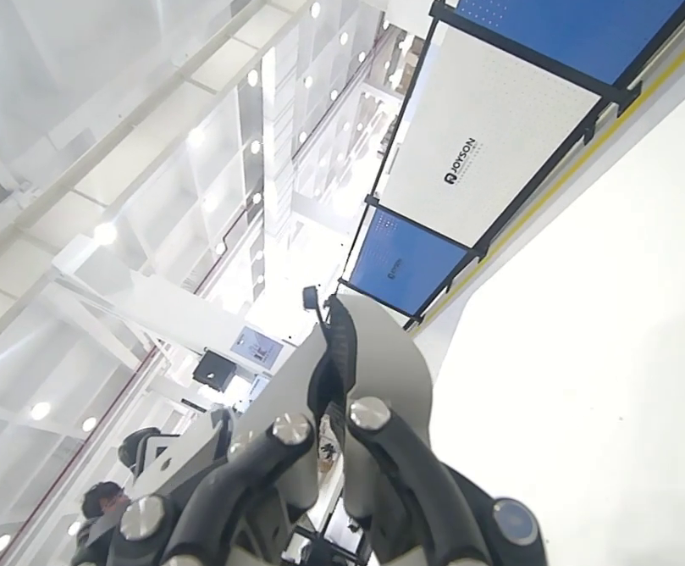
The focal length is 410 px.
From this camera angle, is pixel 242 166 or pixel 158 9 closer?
pixel 158 9

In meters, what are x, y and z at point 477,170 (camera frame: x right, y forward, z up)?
(0.927, 2.697, 0.726)

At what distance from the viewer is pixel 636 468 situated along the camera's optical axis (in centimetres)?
20.1

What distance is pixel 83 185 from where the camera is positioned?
385.6 cm

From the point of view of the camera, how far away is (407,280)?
371.0 cm

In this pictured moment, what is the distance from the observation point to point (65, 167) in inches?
155.58

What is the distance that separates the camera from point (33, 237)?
3.557 m

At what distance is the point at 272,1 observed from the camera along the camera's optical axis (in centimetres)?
528.4

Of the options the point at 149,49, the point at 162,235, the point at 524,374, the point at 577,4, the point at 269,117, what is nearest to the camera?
the point at 524,374

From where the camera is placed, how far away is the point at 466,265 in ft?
10.866

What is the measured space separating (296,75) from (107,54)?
2.731 metres

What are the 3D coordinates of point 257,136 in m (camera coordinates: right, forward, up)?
(-1.236, 6.019, 2.127)

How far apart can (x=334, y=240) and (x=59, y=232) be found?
3.846m

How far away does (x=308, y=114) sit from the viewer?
6.542 metres

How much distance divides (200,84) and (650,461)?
5.283 meters

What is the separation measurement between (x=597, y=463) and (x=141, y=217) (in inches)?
203.84

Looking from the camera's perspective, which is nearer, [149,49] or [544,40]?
[544,40]

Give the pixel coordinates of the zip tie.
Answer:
(309, 296)
